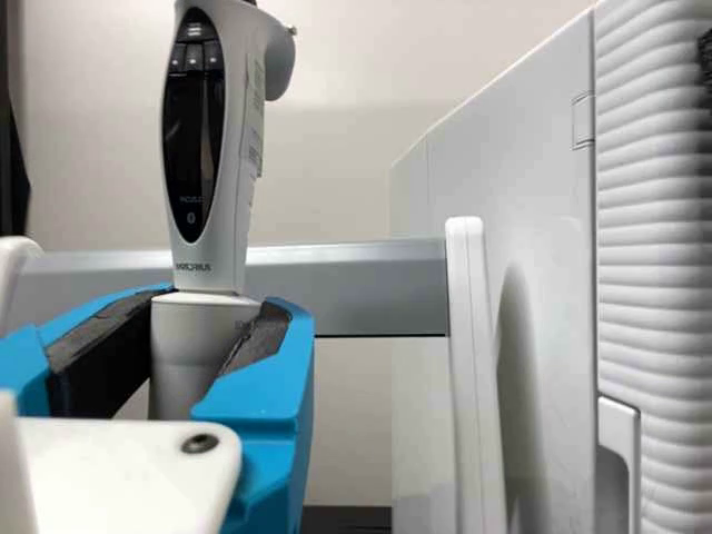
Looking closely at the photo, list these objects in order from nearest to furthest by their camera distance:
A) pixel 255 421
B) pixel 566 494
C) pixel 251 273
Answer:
1. pixel 255 421
2. pixel 566 494
3. pixel 251 273

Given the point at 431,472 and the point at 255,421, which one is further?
the point at 431,472

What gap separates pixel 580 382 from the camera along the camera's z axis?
208 mm

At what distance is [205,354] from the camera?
0.399ft

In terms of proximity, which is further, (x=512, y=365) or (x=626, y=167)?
(x=512, y=365)

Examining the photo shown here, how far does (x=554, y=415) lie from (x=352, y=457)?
2.522ft

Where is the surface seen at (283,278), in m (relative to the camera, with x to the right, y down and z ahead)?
(-0.038, 0.006, 0.255)

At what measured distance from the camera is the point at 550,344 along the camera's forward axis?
9.04 inches

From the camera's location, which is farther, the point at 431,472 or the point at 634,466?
the point at 431,472

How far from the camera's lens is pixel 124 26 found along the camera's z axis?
0.986 m

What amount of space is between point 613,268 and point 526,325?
7.1 cm

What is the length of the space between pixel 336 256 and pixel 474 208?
0.109 metres

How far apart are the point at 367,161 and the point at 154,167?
0.432 m

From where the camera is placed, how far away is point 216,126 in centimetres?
12.2

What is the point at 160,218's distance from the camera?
0.984 meters

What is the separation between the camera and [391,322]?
0.242 meters

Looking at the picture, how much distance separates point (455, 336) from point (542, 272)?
0.172 feet

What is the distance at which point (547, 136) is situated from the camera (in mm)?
228

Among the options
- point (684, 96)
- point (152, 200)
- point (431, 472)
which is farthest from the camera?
point (152, 200)

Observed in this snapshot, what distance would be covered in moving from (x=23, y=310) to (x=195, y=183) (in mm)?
213

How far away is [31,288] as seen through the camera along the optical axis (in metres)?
0.278

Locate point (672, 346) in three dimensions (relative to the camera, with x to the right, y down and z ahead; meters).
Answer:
(0.107, 0.027, 0.166)

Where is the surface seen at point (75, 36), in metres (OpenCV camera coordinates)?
(-0.572, -0.474, 1.003)
